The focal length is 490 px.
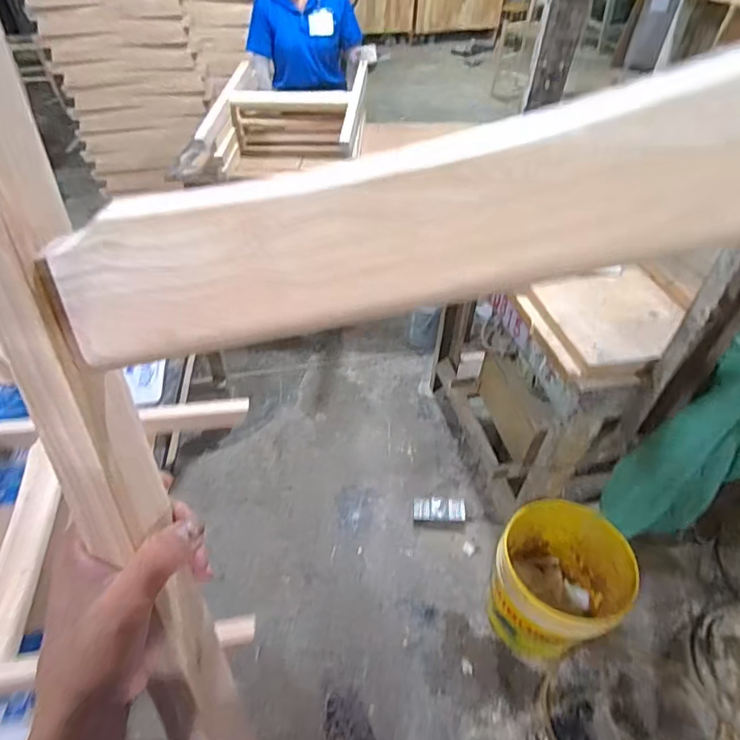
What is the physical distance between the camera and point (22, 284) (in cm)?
24.9

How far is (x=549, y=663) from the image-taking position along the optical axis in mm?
1348

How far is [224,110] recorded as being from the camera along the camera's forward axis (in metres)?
1.79

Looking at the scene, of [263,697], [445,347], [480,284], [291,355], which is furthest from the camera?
[291,355]

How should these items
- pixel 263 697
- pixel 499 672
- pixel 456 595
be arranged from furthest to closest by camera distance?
pixel 456 595, pixel 499 672, pixel 263 697

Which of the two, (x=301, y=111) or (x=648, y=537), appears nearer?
(x=648, y=537)

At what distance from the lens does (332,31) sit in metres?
2.19

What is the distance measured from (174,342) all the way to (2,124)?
5.57 inches

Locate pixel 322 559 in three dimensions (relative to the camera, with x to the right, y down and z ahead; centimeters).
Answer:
(-16.1, 63.1, 159.3)

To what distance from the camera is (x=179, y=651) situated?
0.31m

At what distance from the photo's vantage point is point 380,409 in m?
2.08

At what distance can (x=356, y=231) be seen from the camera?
236 millimetres

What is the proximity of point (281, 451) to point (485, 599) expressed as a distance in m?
0.91

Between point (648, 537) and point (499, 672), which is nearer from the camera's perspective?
point (499, 672)

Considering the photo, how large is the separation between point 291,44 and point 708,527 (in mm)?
2506

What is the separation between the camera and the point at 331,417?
2.04m

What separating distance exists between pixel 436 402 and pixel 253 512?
0.90m

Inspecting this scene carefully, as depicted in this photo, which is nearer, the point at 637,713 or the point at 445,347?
the point at 637,713

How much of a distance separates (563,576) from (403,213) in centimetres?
152.0

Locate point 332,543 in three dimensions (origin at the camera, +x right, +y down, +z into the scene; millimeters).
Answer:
(-133, 594, 1643)

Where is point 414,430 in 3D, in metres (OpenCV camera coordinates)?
(0.177, 0.254, 2.023)

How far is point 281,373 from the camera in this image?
2.20 meters

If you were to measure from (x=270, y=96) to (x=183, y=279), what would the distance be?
198.9 centimetres
